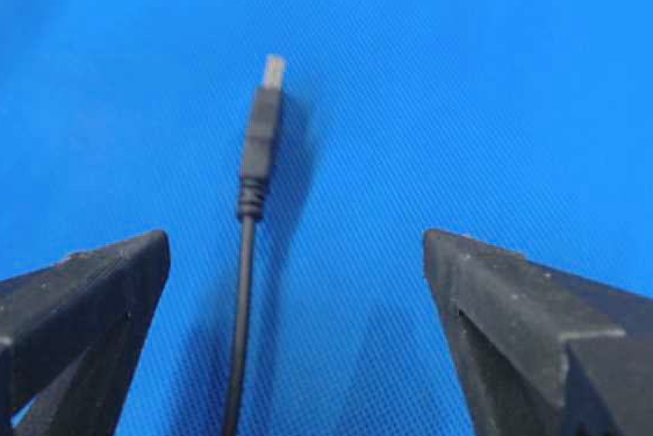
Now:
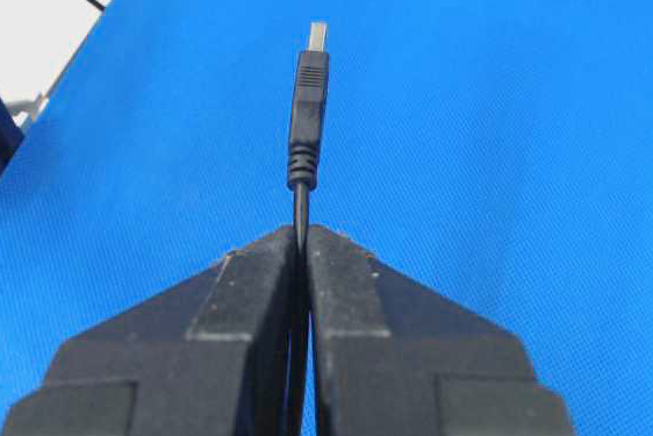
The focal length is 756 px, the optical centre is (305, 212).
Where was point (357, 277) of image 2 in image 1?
on the gripper
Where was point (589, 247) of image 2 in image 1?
[578, 159]
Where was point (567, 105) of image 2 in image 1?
[545, 0]
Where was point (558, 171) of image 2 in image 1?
[536, 74]
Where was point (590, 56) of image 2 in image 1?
out of view
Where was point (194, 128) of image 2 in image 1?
[94, 37]
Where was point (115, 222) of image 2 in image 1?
out of view
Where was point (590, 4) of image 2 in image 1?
out of view
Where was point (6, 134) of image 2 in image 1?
out of view
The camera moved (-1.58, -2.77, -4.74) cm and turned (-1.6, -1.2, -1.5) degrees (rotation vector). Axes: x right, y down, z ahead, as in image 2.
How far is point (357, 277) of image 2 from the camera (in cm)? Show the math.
Same point in image 1: it moves with the camera, so can't triangulate
Depth ≈ 11.0 cm
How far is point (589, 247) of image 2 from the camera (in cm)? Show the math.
Same point in image 1: (578, 159)
Lens distortion: small
With the camera's turn undone = (578, 159) rotated by (1.6, 1.2, 1.5) degrees = (598, 145)
Disparity in y = 145 - 247 = -102 px
Pixels from centre = 145 - 212 = -67 px
Depth = (focal length * move down - pixels from centre * move ahead) / disparity = (756 * (-2.77) - (-67) * (-4.74)) / (-102) = (-2094.12 - 317.58) / (-102) = -2411.7 / (-102) = 23.6 cm
